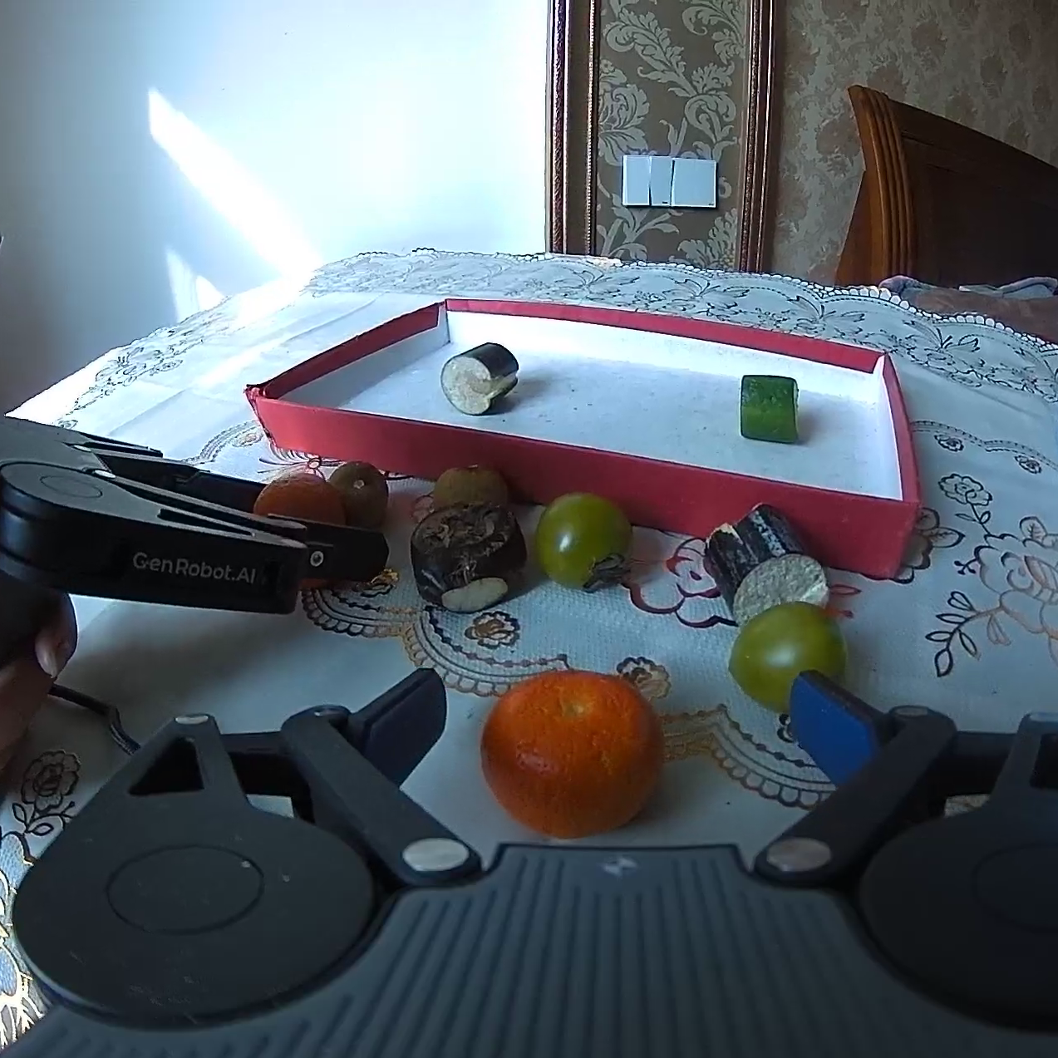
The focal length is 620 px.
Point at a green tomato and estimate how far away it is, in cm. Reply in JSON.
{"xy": [583, 538], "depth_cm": 20.6}
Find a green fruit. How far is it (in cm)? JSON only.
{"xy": [790, 639], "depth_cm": 16.2}
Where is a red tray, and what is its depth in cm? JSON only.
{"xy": [624, 403], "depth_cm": 34.5}
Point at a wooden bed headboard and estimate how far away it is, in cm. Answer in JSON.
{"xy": [952, 204], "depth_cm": 108.4}
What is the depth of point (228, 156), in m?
0.715
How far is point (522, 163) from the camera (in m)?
0.866
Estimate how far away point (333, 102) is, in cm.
73.9
